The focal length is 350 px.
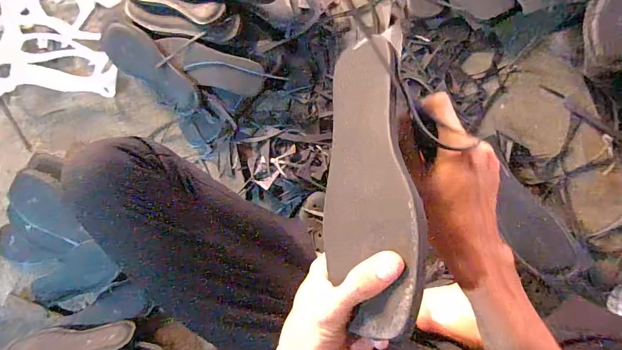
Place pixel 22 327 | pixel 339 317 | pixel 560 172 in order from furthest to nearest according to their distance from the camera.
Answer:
1. pixel 22 327
2. pixel 560 172
3. pixel 339 317

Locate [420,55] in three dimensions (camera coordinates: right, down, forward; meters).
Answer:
(0.206, -0.224, 0.665)

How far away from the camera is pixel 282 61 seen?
26.96 inches

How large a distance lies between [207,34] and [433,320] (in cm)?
61.6

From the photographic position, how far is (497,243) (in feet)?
1.02

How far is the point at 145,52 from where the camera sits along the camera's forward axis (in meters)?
0.69

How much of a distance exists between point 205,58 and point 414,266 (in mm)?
586

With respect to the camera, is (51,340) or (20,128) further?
(20,128)

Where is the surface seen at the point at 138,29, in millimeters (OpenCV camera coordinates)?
(-332, -280, 681)

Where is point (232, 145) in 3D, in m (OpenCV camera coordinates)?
(-0.153, -0.058, 0.695)

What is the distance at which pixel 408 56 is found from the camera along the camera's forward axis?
2.179ft

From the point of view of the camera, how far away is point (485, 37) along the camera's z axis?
2.143 ft

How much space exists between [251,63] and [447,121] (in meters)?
0.46

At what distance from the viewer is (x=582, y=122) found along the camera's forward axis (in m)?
0.62

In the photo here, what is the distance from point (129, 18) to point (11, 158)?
0.40m

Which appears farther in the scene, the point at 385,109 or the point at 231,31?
the point at 231,31

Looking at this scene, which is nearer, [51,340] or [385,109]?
[385,109]

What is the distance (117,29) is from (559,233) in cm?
89.9

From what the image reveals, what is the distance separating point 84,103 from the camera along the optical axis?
74.9 centimetres

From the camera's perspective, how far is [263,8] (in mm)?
658

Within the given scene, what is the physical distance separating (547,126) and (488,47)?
0.18 meters

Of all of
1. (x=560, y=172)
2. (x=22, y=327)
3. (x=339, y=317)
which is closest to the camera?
(x=339, y=317)

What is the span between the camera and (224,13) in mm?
650
